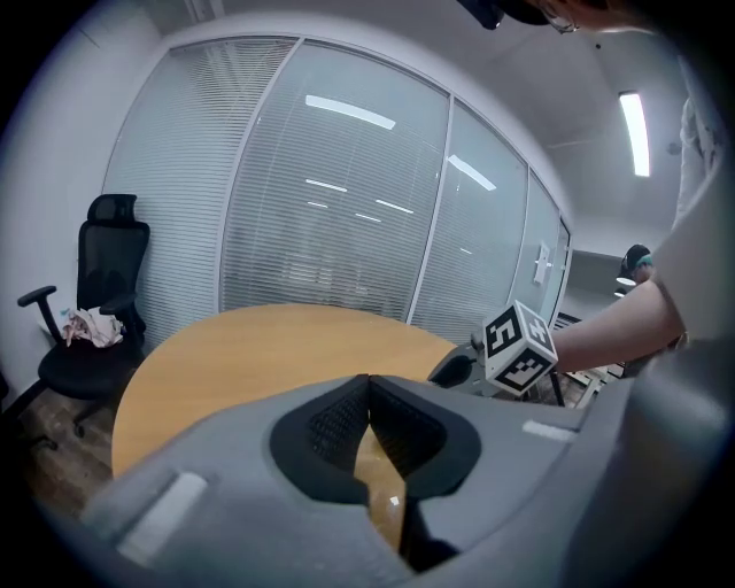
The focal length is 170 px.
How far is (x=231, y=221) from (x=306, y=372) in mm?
824

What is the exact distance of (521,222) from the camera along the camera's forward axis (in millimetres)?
1270

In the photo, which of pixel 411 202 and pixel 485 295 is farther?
pixel 485 295

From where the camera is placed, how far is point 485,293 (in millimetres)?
1273

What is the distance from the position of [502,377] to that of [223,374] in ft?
1.504

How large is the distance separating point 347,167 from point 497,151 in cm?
136.0

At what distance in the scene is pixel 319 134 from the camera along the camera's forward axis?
2.303 feet

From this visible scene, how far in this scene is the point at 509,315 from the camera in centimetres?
17.2

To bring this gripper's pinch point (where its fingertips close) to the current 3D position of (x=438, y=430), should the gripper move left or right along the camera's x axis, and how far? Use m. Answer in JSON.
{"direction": "right", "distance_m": 0.020}

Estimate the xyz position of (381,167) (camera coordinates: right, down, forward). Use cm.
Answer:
(7.7, -68.0, 83.2)

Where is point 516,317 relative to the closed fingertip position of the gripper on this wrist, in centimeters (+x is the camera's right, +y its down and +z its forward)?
(16.0, -2.3, 5.0)

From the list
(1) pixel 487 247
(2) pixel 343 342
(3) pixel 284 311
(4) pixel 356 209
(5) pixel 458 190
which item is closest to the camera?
(2) pixel 343 342

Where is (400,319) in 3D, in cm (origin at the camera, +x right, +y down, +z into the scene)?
(20.6, 18.6, 108.4)

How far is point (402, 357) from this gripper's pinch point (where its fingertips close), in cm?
45.4

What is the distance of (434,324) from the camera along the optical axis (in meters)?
1.173

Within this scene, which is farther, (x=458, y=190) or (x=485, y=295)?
(x=485, y=295)

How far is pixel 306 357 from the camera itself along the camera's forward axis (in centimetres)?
41.5

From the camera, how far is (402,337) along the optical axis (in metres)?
0.695

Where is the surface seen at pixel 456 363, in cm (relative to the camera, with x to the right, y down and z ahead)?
(14.8, 12.2, 25.9)

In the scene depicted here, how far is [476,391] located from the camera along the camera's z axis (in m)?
0.187

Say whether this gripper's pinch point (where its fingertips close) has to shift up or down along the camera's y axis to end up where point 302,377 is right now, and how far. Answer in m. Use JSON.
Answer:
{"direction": "down", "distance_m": 0.135}

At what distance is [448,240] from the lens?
41.14 inches

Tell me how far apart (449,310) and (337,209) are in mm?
1001

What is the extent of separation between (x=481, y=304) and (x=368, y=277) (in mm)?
1023

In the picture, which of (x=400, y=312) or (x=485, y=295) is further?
(x=485, y=295)

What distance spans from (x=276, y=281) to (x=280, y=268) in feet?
0.248

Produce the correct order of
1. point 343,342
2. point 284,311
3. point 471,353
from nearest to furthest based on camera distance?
point 471,353 → point 343,342 → point 284,311
